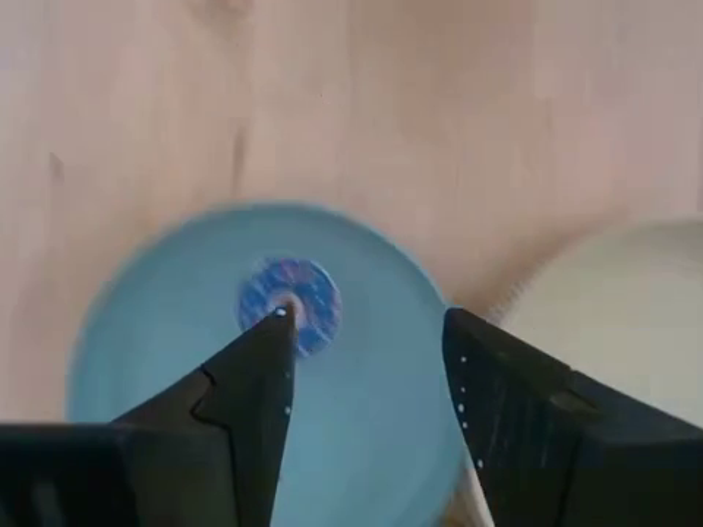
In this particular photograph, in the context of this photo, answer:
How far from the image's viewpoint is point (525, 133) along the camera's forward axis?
0.245 meters

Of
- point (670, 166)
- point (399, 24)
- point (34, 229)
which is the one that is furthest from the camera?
point (670, 166)

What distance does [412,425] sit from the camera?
233mm

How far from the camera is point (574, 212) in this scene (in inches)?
9.82

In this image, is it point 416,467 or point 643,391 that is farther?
point 643,391

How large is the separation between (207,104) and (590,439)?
0.705ft

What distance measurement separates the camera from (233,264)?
0.221 m

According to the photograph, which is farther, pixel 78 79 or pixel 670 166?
pixel 670 166

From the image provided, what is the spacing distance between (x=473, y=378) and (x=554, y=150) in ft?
0.630

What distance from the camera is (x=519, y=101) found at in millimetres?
244

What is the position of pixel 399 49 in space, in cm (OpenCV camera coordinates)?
(2.3, -10.6, 23.5)

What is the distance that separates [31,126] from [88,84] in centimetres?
3.4

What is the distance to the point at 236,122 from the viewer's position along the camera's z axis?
226mm

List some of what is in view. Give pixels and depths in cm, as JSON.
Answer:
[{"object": "cream plate", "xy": [646, 316], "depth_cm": 25.1}, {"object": "tiny blue donut", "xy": [315, 287], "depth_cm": 22.6}, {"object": "blue plate", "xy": [147, 337], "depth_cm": 21.8}]

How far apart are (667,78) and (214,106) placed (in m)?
0.231

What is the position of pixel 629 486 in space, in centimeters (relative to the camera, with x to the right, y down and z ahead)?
(3.1, 2.5, 5.4)

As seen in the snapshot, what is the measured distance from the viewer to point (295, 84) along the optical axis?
22.9cm

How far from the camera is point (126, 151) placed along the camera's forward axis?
21.9 centimetres
